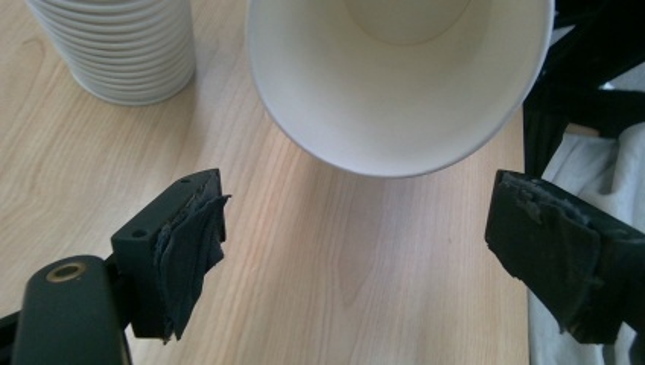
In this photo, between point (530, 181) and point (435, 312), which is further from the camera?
point (435, 312)

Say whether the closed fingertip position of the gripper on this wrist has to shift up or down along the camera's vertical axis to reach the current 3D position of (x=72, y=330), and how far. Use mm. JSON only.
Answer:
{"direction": "down", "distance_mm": 21}

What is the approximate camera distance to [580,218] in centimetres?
7.1

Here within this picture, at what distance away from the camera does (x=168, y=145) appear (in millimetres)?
196

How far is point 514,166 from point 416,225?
11.2 cm

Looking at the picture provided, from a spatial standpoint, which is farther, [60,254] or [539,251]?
[60,254]

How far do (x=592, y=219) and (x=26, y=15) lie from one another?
0.961 feet

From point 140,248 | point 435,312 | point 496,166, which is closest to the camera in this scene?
point 140,248

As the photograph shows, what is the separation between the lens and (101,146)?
0.609ft

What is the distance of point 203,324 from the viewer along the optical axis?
0.168 m

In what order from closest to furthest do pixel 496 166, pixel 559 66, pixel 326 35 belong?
pixel 326 35
pixel 496 166
pixel 559 66

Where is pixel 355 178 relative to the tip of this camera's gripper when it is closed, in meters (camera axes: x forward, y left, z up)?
(0.110, -0.012, 0.005)

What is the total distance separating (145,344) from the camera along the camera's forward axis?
159 millimetres

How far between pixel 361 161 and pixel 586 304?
0.066 metres

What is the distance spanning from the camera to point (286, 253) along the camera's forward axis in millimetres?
192

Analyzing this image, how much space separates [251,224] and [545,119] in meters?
0.339

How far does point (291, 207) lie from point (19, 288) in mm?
137

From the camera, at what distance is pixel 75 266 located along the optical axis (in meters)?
0.065

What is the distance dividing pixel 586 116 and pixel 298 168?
0.334 metres

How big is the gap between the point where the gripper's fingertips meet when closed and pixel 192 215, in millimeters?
53

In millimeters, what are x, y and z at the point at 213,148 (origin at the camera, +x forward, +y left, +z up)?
(203, 67, 21)

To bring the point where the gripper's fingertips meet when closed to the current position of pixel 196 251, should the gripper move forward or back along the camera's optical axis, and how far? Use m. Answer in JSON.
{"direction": "back", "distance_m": 0.028}

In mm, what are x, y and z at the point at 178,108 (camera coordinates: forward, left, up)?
(206, 90, 46)

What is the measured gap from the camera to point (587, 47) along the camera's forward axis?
34.9 centimetres

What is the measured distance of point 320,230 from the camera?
7.96 inches

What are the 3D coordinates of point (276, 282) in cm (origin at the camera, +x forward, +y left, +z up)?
(18.5, 2.6, -5.6)
